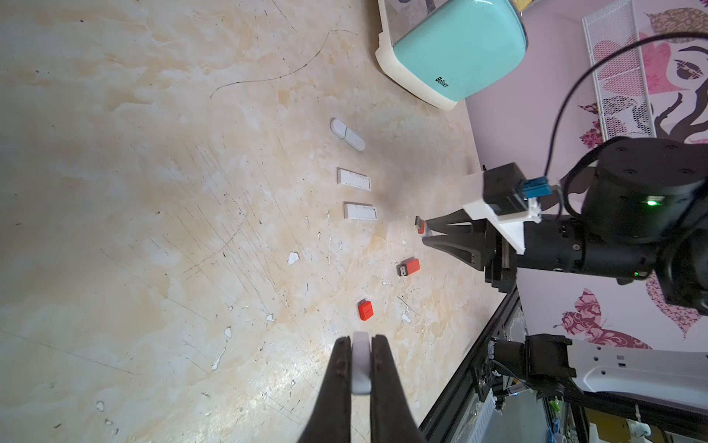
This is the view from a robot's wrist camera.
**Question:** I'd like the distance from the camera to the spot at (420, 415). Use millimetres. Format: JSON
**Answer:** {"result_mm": 350}

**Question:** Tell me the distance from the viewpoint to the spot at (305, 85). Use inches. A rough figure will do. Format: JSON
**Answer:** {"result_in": 12}

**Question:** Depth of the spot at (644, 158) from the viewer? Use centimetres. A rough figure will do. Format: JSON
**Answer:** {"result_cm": 20}

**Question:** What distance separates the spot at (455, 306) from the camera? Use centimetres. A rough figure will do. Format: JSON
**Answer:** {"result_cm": 48}

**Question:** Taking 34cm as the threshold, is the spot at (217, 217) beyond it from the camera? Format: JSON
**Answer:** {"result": false}

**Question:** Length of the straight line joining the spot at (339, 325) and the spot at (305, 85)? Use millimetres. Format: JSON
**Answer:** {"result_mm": 269}

